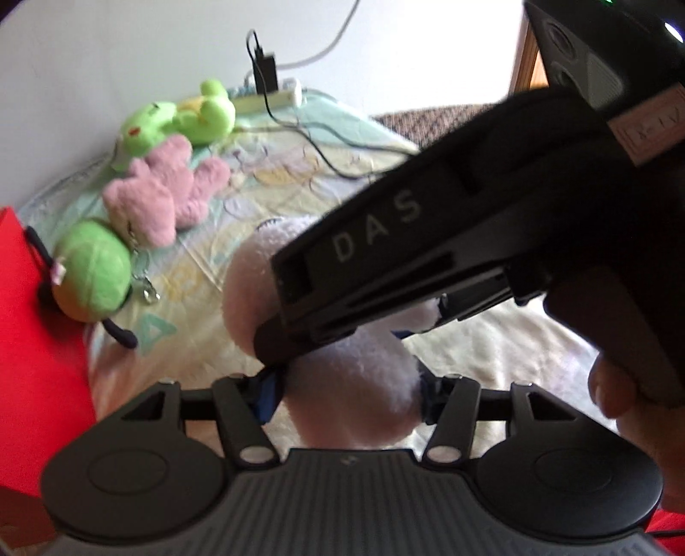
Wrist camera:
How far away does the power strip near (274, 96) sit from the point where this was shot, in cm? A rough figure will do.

44cm.

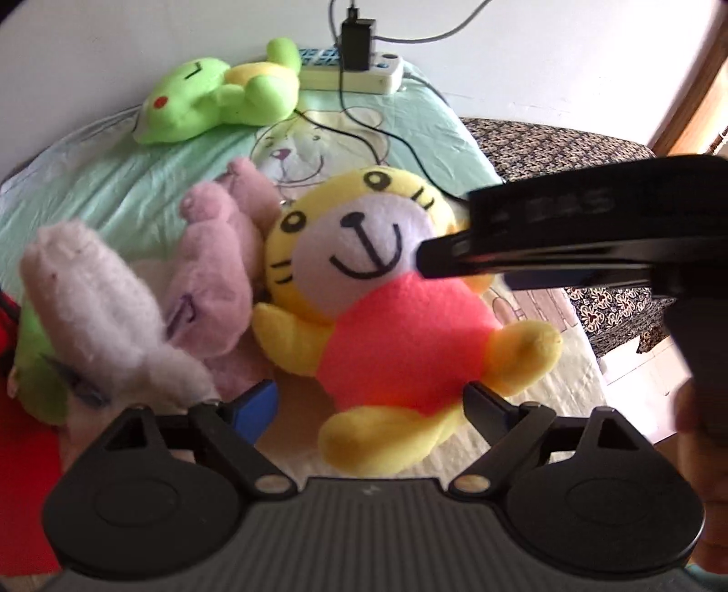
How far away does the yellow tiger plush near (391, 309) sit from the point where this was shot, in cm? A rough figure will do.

14cm.

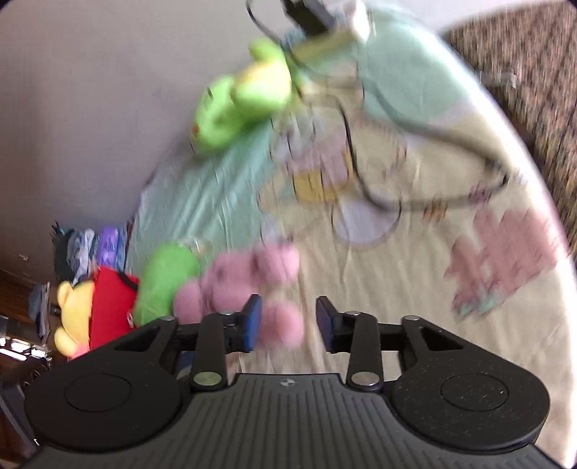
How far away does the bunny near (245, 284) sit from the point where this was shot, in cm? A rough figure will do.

23cm.

